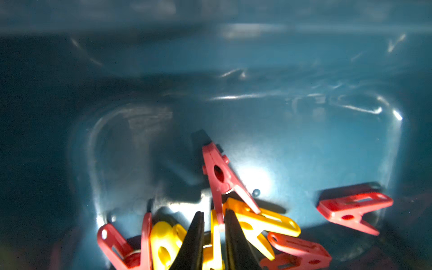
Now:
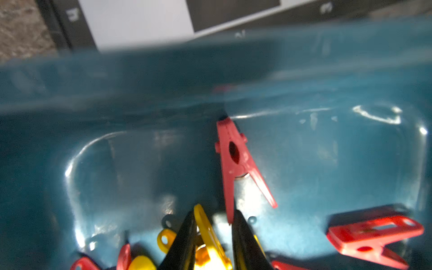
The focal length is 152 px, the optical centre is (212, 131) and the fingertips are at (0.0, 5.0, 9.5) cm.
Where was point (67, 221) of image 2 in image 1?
[85, 190]
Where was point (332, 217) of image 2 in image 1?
[323, 192]
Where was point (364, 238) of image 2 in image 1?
[348, 208]
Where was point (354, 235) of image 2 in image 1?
[340, 206]
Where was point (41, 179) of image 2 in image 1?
[63, 144]
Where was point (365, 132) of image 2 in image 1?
[350, 119]
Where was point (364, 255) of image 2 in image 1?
[347, 222]
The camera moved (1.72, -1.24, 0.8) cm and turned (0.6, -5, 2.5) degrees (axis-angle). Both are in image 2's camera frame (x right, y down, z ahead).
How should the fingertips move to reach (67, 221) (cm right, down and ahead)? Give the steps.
Same point in image 1: (85, 190)
Lens distortion: small
Without the rotation = (85, 190) rotated by (-0.6, 5, -2.5) degrees = (108, 193)
Parallax in x = 108 - 67 = 41 px
Pixels from centre = 108 - 212 = -104 px
Depth = (focal length * move right - pixels from centre * move ahead) / parallax = (152 * 1.72 - (-104) * 0.8) / 41 = (261.44 - (-83.2)) / 41 = 344.64 / 41 = 8.4 cm
Right of the camera ~ -8.0 cm
Down from the camera ~ 4.7 cm
Offset = (right, down, depth) - fingertips = (-8.0, 4.7, 8.4) - (0.0, 5.0, 9.5) = (-8.0, -0.3, -1.1) cm
Between the fingers? no
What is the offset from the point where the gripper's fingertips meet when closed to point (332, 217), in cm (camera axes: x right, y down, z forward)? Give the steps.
Same point in image 1: (323, 192)
Lens distortion: small
Without the rotation = (323, 192) rotated by (-0.6, 5, -2.5) degrees = (348, 193)
Parallax in y = 193 - 217 = -24 px
Pixels from centre = 193 - 131 = 62 px
Depth = (focal length * move down - pixels from centre * move ahead) / parallax = (152 * (-1.24) - 62 * 0.8) / (-24) = (-188.48 - 49.6) / (-24) = -238.08 / (-24) = 9.9 cm
Right of the camera ~ 7.9 cm
Down from the camera ~ 5.3 cm
Offset = (right, down, depth) - fingertips = (7.9, 5.3, 9.9) - (0.0, 5.0, 9.5) = (7.9, 0.3, 0.4) cm
Between the fingers? no
